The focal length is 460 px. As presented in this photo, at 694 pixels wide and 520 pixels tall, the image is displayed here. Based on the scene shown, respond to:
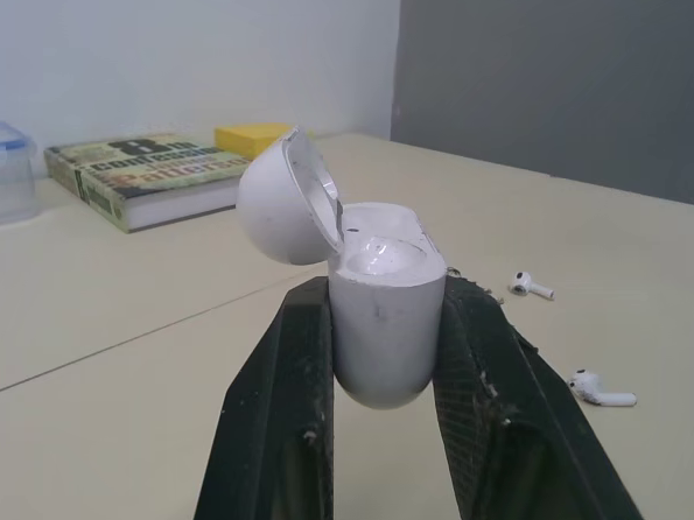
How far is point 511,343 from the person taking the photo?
0.069 meters

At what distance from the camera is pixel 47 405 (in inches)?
8.29

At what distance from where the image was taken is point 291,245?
0.251 ft

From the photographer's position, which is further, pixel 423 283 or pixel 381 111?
pixel 381 111

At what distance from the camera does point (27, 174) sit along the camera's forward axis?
40.7 centimetres

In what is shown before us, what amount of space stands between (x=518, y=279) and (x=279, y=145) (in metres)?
0.281

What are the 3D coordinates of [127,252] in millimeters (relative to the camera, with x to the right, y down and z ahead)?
(-175, -6, 363)

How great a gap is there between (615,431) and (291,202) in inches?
8.33

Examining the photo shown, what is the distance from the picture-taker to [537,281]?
0.342 metres

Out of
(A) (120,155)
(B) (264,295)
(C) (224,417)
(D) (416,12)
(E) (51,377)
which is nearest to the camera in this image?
(C) (224,417)

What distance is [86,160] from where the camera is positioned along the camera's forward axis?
0.481m

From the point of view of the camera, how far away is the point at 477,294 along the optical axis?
0.081 m

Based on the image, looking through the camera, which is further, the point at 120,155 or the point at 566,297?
the point at 120,155

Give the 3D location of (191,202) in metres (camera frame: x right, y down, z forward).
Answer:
(-0.147, -0.054, 0.431)

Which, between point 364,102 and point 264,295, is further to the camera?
point 364,102

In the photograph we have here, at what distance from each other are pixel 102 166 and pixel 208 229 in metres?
0.154

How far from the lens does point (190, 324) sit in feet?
0.900

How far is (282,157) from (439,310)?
0.037m

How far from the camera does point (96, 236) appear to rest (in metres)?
0.389

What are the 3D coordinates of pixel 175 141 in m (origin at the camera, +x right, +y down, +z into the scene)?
(-0.219, -0.151, 0.582)

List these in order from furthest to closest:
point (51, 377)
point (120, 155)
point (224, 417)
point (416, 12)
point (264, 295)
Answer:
point (416, 12)
point (120, 155)
point (264, 295)
point (51, 377)
point (224, 417)

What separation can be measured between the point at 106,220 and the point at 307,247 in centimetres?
40.6

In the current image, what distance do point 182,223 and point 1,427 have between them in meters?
0.248
